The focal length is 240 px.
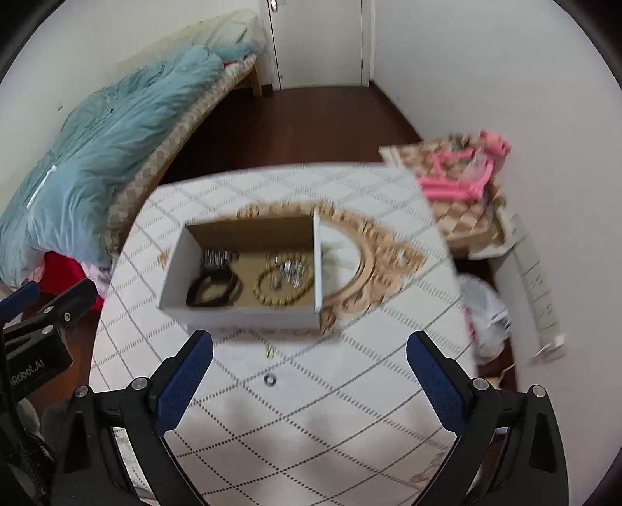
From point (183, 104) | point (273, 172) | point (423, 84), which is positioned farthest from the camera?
point (423, 84)

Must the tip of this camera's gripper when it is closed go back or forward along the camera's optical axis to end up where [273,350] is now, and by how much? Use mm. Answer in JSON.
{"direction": "forward", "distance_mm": 132}

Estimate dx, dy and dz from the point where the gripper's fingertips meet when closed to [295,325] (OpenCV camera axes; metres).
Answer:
(-0.016, 0.028, 0.122)

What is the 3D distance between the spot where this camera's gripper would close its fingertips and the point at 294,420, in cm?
15.8

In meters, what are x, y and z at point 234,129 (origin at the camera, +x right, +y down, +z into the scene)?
(-0.521, -0.940, 1.427)

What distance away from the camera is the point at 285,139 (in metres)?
1.29

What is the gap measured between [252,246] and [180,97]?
2.512 ft

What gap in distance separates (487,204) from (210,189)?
2.643 feet

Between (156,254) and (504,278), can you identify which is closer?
(156,254)

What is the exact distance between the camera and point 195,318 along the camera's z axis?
240 millimetres

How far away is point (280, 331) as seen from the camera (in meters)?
0.27

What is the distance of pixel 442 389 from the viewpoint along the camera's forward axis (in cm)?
7.0

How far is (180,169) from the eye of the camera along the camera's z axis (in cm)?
122.4

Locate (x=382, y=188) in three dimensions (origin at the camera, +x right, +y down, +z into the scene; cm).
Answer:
(12.5, -13.0, 38.4)

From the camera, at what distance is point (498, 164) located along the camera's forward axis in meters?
0.55

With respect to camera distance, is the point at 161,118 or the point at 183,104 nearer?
the point at 161,118

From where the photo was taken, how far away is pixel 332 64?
1.62m

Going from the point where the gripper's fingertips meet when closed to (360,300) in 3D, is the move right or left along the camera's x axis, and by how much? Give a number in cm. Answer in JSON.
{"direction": "right", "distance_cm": 6.1}

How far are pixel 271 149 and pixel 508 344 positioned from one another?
1.43 meters

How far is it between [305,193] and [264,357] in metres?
0.26

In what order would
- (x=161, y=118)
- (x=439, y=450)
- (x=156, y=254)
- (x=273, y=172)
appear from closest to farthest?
(x=439, y=450) → (x=156, y=254) → (x=273, y=172) → (x=161, y=118)

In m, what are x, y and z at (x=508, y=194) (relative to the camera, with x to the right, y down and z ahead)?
(0.621, -0.219, 0.532)

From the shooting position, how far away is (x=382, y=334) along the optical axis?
10.28 inches

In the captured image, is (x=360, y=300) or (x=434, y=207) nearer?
(x=360, y=300)

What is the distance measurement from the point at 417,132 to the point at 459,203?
0.78 m

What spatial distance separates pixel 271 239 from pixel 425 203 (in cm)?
26.0

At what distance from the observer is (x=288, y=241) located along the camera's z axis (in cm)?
31.0
